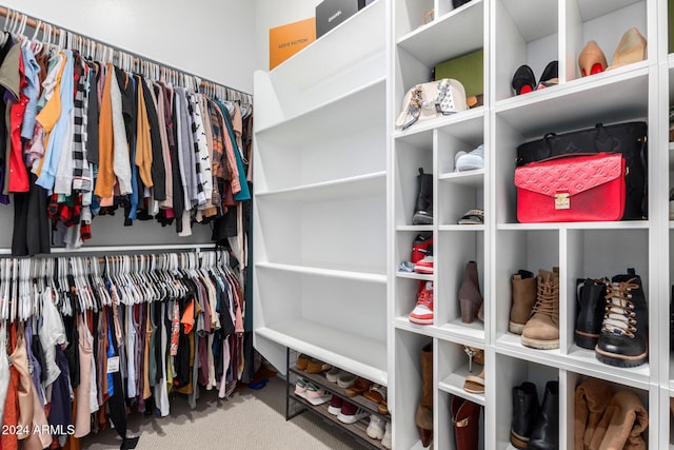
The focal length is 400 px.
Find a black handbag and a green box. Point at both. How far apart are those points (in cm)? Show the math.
Black handbag: pixel (605, 143), depth ≈ 91.2 cm
Green box: pixel (464, 72), depth ≈ 125.5 cm
Offset across the image ≈ 36.4 cm
Depth offset = 125.5 - 91.2 = 34.3 cm
Straight-line distance = √(offset across the image² + depth offset²) = √(36.4² + 34.3²) = 50.0 cm
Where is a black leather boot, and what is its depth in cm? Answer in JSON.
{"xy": [625, 323], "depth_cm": 86.5}
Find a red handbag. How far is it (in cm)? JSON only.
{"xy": [572, 189], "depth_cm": 91.4}
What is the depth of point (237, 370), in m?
1.775
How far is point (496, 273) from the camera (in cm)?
99.9
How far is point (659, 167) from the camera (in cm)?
79.7
